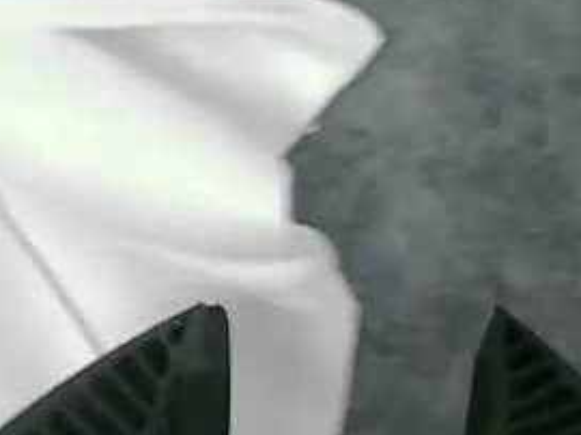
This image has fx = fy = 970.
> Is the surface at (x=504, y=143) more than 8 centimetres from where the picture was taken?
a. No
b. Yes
b
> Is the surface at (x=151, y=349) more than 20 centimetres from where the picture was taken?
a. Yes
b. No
b
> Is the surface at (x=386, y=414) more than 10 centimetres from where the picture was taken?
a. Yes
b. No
a
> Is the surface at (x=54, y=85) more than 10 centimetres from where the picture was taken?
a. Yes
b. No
a
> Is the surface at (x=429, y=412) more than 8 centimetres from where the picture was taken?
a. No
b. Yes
b
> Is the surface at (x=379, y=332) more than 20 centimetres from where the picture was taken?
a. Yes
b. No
b
